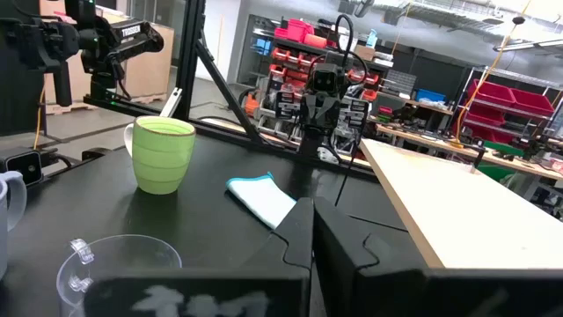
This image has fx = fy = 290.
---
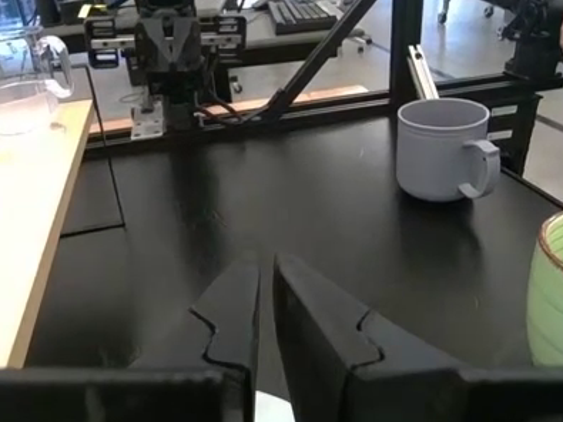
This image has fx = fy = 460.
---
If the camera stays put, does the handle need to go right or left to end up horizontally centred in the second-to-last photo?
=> Right.
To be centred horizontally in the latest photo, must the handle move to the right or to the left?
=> Left.
